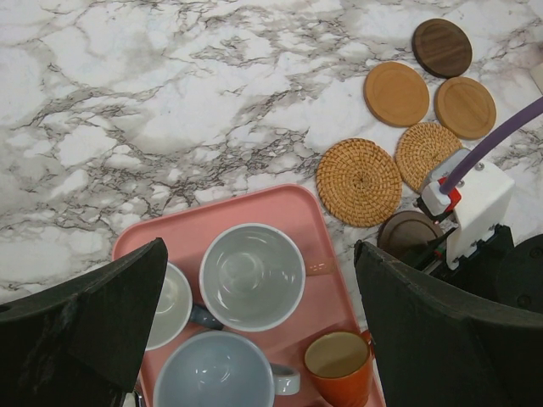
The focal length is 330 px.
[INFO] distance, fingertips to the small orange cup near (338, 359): 0.23 m
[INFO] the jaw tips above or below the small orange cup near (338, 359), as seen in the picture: above
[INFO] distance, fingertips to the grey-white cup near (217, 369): 0.20 m
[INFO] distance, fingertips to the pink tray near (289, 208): 0.23 m
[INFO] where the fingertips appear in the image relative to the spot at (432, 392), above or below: above
